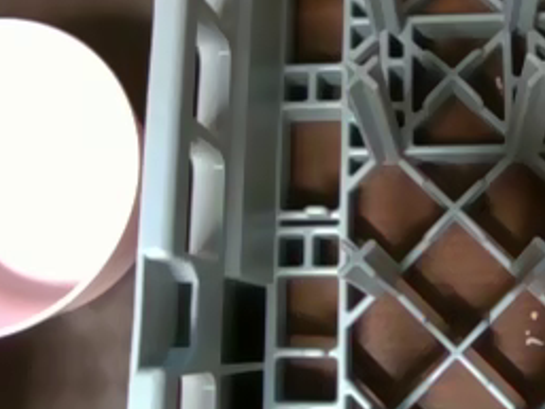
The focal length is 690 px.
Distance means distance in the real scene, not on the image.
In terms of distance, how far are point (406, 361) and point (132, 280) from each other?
118 millimetres

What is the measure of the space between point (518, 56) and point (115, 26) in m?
0.18

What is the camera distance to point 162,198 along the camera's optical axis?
197mm

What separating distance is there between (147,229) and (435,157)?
0.12 meters

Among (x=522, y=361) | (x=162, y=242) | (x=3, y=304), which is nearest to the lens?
(x=162, y=242)

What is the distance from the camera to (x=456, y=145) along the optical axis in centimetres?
26.1

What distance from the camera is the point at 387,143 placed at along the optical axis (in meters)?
0.25

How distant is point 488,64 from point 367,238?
3.40 inches

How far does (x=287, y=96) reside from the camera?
288 millimetres

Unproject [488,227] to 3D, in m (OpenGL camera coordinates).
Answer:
(0.087, -0.009, -0.267)

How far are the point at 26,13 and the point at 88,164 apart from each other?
8.3cm

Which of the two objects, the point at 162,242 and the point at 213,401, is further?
the point at 213,401

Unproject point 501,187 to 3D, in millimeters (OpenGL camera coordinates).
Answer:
(92, 7, -268)

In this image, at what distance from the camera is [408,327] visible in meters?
0.27

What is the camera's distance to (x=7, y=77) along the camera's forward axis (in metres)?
0.30

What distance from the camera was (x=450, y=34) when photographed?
27.7 cm

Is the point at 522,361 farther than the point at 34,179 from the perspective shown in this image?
No

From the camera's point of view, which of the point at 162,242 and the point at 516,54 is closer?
the point at 162,242

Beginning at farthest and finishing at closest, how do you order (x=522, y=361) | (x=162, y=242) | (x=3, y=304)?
(x=3, y=304), (x=522, y=361), (x=162, y=242)

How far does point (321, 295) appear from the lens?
10.85 inches

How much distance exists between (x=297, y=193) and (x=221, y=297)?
0.07 meters

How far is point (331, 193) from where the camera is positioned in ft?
0.93

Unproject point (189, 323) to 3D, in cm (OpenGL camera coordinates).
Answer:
(-2.3, -3.5, -21.1)
